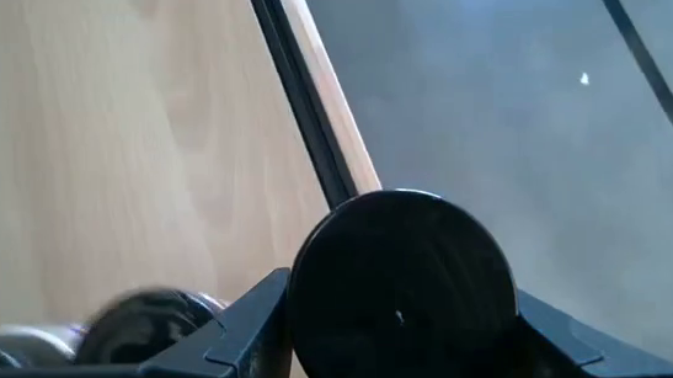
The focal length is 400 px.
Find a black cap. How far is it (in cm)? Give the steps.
Location: (402, 293)
Endpoints: (288, 310), (516, 310)
Span in pixels = 516 - 288 = 228 px
Actual span ≈ 4.4 cm
Depth = focal length * actual span / span in pixels = 400 * 4.4 / 228 = 7.7 cm
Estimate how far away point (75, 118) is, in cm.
22.2
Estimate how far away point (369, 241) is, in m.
0.081
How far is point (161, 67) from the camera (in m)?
0.238
